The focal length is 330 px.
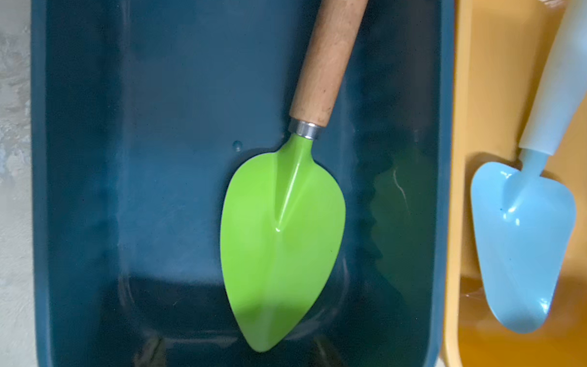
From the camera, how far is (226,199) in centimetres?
17.7

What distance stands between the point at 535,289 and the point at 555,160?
3.04 inches

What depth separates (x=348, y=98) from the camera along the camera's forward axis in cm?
19.3

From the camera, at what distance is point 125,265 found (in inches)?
6.74

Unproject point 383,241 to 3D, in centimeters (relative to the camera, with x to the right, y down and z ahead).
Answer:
(4.3, 2.7, 17.6)

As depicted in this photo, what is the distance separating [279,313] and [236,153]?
87mm

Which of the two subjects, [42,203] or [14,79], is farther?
[14,79]

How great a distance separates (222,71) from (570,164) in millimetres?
226

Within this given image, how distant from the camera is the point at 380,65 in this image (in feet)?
0.571

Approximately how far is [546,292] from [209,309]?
0.648ft

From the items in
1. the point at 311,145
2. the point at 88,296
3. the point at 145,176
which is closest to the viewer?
the point at 88,296

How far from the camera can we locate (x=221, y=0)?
0.173 m

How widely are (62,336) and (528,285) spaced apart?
24.6cm

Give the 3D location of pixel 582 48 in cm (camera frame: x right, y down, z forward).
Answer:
(15.3, -6.8, 19.9)

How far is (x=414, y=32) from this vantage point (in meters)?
0.151

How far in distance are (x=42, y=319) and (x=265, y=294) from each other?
0.346 ft

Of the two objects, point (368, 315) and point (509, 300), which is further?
point (509, 300)

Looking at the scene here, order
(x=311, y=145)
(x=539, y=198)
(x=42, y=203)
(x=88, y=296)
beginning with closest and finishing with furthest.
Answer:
(x=42, y=203)
(x=88, y=296)
(x=311, y=145)
(x=539, y=198)

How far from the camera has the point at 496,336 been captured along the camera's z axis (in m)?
0.227

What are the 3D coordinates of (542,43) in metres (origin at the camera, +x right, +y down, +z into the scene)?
(0.150, -0.081, 0.223)

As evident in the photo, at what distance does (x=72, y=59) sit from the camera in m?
0.123

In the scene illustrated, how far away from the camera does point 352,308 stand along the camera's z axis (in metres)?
0.194

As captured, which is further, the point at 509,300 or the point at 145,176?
the point at 509,300
